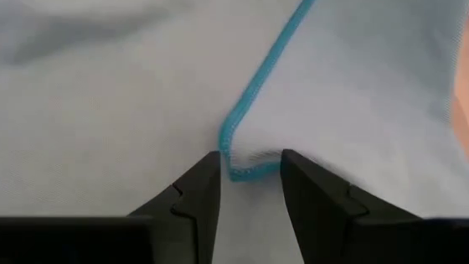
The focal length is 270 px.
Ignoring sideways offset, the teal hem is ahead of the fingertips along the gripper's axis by two centimetres.
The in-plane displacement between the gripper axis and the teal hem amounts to zero centimetres left and two centimetres down.
